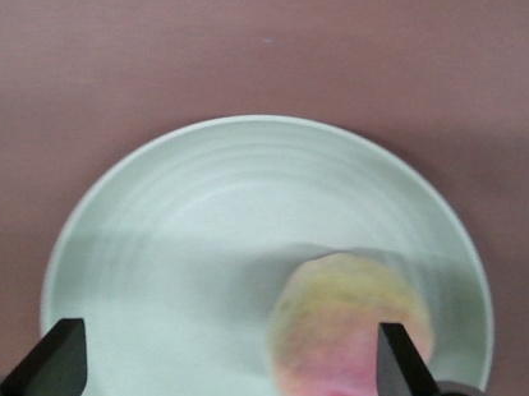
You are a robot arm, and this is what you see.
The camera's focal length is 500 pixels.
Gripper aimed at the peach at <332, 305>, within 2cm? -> Nope
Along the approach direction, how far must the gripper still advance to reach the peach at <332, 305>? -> 4.1cm
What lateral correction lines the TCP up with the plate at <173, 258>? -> 4.0cm left
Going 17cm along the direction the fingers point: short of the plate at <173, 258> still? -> Nope
